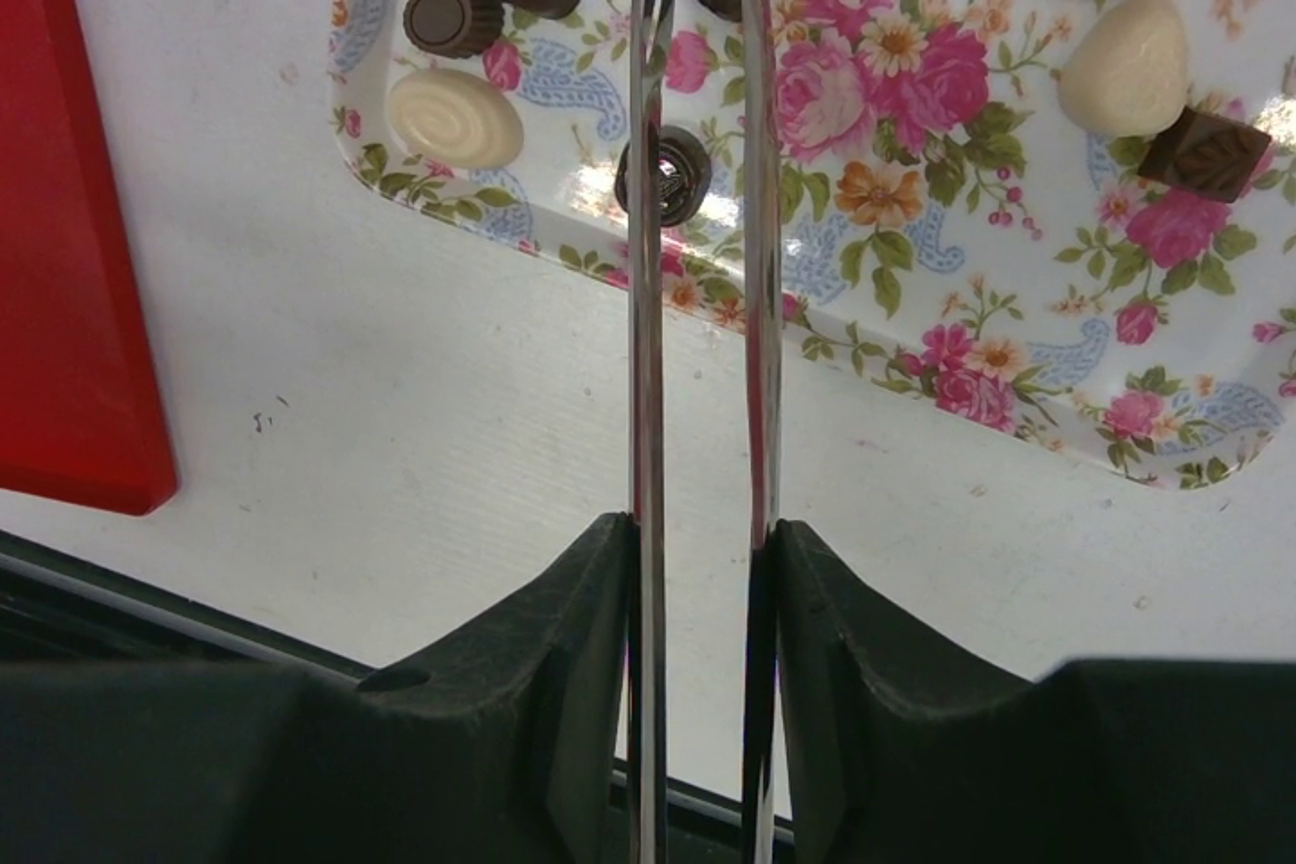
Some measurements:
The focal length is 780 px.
**Must the flower-patterned tray at pixel <1106, 314> go left or right to be in the horizontal centre of the picture?**
Left.

**If the flower-patterned tray at pixel <1106, 314> had to go to where the dark chocolate at pixel <1206, 152> is, what would the move be in the camera's left/right, up/down and forward/back directions?**
Right by 0.8 centimeters, up by 3.6 centimeters, back by 3.7 centimeters.

**Is the dark chocolate at pixel <1206, 152> too wide to fit between gripper fingers that open to 1 centimeter?**
Yes.

